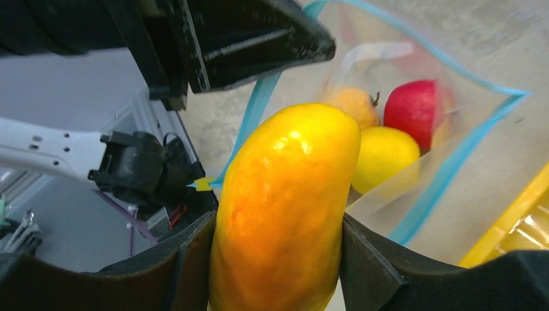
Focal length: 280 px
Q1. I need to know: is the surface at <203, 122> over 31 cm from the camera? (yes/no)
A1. yes

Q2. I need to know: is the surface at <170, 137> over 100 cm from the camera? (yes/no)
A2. no

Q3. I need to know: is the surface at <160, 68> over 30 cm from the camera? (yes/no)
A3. no

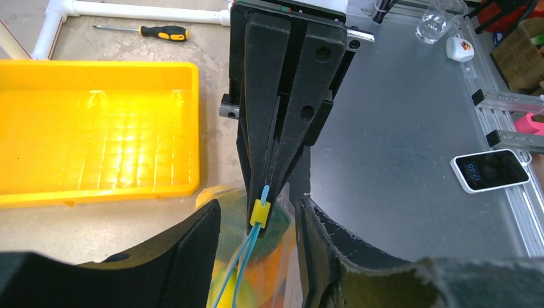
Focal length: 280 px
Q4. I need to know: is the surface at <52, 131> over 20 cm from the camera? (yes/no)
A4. yes

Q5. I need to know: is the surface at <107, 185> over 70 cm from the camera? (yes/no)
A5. no

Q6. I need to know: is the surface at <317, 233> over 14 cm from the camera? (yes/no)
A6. no

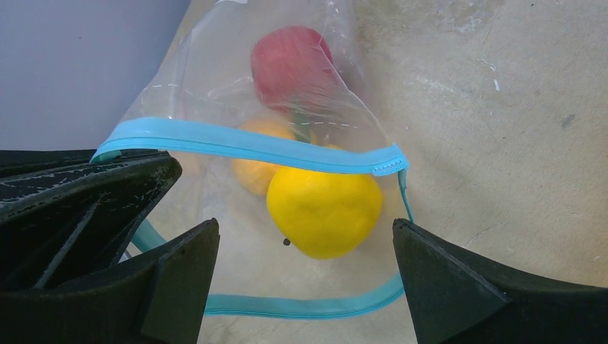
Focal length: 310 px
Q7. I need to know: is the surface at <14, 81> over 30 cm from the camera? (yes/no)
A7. yes

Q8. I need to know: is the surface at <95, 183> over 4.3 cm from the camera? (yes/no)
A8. yes

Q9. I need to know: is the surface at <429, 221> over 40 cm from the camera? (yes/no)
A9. no

